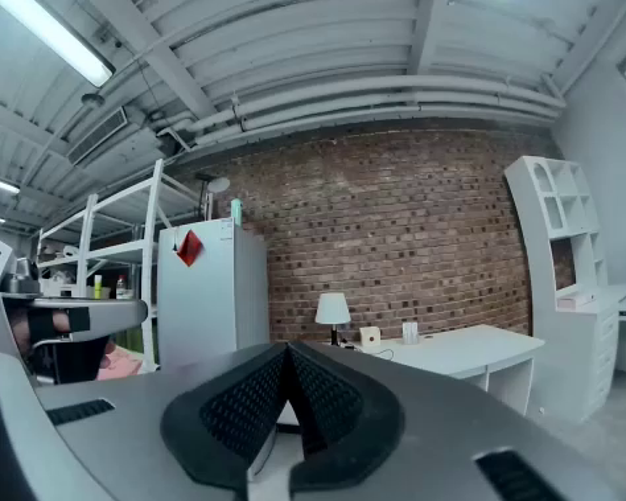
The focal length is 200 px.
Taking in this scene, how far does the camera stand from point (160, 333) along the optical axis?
0.853 meters

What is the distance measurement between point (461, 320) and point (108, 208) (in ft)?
9.137

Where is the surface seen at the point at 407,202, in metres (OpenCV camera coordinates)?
(0.704, -0.345, 1.395)

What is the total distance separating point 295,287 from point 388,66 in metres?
1.983

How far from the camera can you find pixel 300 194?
1.493m

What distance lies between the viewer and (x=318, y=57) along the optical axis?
1179 mm

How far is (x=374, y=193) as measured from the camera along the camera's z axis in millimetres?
1432

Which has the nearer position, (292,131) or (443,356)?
(443,356)

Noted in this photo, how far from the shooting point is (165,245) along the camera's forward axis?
916mm

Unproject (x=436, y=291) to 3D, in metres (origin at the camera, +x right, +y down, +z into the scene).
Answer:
(0.865, 0.289, 1.286)

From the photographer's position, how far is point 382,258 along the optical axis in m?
1.363

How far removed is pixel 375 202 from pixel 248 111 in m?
1.157

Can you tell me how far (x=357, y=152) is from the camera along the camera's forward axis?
4.898 ft

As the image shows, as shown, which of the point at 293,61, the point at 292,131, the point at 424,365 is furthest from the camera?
the point at 292,131

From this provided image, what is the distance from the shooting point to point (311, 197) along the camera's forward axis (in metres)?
1.482

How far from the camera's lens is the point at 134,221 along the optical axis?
1.434 metres

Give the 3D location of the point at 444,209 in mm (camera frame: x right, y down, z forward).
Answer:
(992, -297, 1354)

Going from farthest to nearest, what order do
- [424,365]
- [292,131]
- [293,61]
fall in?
[292,131]
[293,61]
[424,365]

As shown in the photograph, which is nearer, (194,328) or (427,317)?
(194,328)

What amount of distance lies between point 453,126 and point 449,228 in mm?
984

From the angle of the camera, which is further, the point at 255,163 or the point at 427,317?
the point at 255,163

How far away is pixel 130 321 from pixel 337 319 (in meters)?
1.042

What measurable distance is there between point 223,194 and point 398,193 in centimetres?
142.0
